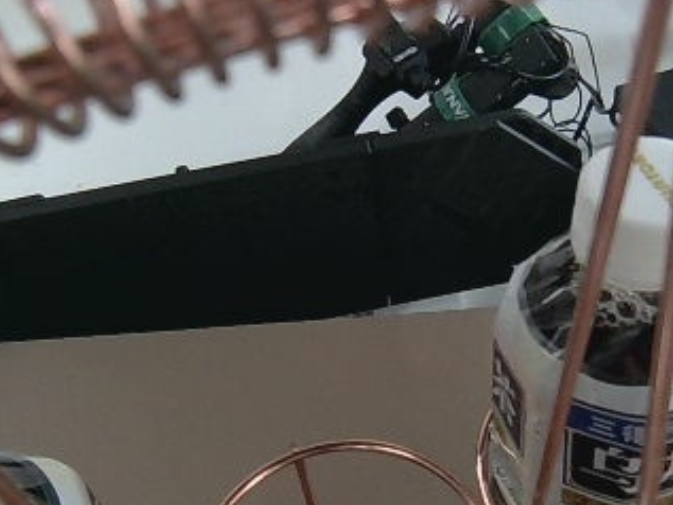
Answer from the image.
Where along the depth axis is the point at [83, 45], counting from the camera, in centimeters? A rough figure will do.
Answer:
8
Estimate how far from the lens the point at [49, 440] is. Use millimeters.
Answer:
438
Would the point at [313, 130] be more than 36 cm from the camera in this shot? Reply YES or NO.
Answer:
YES
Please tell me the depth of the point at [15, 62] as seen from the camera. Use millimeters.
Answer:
80
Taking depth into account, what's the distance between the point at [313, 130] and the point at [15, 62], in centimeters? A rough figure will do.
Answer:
56
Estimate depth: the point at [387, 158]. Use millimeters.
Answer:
479
